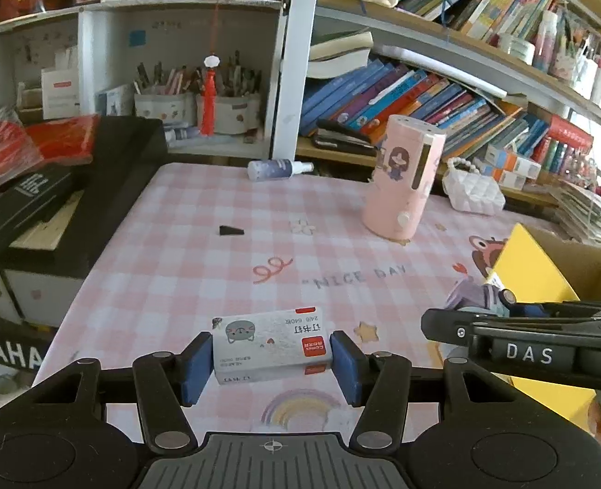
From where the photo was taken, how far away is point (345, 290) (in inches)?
14.84

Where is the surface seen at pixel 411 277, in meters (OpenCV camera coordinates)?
(0.141, 0.040, 0.419)

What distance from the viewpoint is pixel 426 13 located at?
1.726 feet

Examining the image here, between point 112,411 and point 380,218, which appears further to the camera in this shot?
point 380,218

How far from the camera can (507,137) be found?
68.6 centimetres

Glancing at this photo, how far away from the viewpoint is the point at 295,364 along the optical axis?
0.126m

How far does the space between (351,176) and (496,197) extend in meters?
0.300

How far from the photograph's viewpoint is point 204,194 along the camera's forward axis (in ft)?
1.655

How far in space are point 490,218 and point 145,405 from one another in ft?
2.317

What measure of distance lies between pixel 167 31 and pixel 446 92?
664mm

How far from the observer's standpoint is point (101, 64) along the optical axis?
1.923ft

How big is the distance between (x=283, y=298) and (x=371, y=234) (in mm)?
193

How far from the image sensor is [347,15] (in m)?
0.564

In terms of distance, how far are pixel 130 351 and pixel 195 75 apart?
627 millimetres

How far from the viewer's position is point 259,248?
41.4 centimetres

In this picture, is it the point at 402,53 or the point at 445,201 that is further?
the point at 445,201

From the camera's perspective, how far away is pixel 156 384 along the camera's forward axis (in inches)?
3.04

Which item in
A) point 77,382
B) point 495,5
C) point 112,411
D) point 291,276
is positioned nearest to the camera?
point 77,382

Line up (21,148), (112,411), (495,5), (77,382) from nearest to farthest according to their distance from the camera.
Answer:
(77,382), (112,411), (21,148), (495,5)

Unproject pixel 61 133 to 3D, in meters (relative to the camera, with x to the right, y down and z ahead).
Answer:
(-0.415, -0.200, 0.476)

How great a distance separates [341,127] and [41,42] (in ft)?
2.789

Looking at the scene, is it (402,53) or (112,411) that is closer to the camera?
(112,411)

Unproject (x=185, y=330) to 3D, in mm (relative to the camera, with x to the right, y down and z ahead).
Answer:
(-104, 78, 293)
